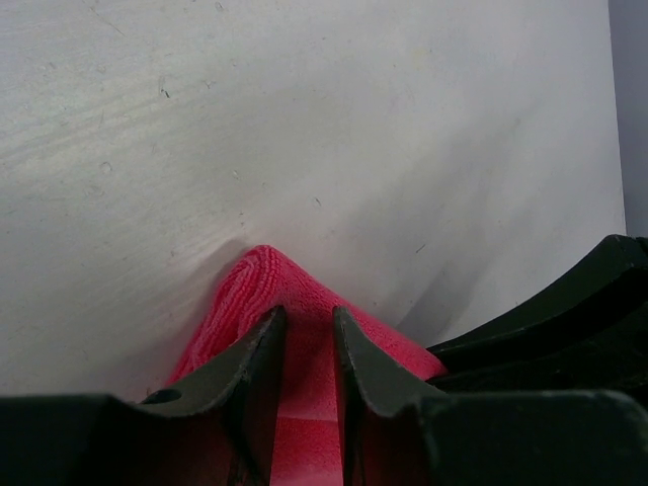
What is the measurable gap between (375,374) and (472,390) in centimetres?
10.3

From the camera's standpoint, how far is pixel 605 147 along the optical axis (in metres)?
0.453

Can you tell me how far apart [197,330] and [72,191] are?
62mm

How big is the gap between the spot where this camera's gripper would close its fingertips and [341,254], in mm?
51

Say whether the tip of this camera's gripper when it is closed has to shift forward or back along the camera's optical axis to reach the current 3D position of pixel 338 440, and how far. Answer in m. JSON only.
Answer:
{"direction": "forward", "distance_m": 0.020}

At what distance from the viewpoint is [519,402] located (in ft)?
0.110

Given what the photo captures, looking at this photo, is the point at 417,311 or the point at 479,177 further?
the point at 479,177

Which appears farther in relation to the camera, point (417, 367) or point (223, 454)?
point (417, 367)

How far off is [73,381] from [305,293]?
0.080 meters

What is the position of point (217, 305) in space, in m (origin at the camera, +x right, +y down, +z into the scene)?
(-0.042, 0.022, 0.145)

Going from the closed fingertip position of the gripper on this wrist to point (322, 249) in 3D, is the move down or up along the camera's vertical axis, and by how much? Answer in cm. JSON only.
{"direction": "up", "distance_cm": 2.3}

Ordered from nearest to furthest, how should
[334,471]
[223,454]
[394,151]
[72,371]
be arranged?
[223,454] < [72,371] < [334,471] < [394,151]

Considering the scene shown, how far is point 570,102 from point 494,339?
309 mm

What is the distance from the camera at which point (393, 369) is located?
0.287ft

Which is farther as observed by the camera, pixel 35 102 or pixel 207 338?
pixel 207 338

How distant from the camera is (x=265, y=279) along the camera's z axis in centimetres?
14.4

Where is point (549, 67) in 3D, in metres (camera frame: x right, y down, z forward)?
(0.189, -0.155, 0.337)

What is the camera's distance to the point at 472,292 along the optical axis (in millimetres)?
277

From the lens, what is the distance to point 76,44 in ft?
0.385

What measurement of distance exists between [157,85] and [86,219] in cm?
5.0

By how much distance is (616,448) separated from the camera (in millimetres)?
31

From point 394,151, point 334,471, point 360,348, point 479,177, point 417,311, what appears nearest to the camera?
point 360,348

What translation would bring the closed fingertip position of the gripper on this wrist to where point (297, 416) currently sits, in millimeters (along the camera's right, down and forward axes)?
(-5, 41, 2)

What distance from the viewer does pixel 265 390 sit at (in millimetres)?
104

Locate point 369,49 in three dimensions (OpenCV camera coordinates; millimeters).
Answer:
(19, -99, 196)

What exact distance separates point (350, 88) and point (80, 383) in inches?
6.41

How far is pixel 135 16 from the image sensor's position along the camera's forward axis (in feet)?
0.417
